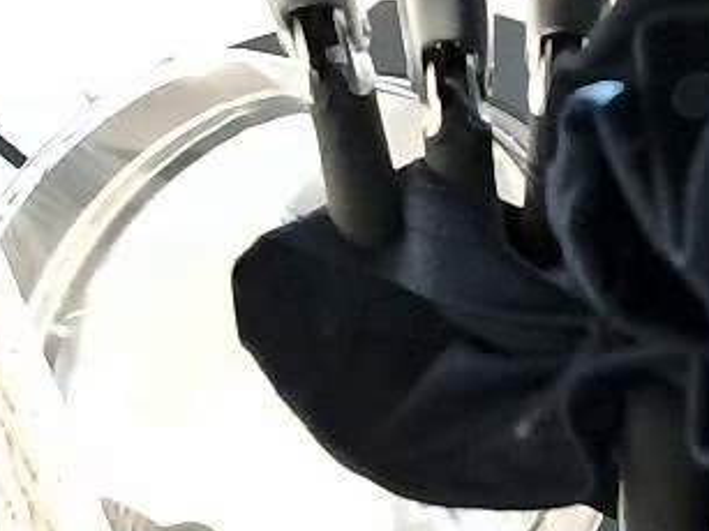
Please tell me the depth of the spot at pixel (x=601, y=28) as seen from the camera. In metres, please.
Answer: 0.08 metres
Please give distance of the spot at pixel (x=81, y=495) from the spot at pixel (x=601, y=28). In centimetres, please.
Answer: 19 centimetres
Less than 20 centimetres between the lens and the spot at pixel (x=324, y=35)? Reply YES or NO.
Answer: YES
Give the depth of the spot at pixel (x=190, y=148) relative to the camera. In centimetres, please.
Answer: 42 centimetres
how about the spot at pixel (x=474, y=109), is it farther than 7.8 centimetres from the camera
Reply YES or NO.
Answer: YES
